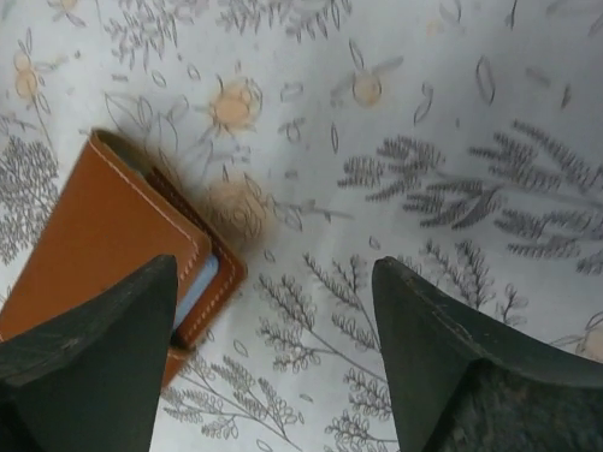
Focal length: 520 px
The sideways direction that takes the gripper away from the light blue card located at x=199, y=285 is right.
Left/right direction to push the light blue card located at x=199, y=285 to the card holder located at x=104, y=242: left.
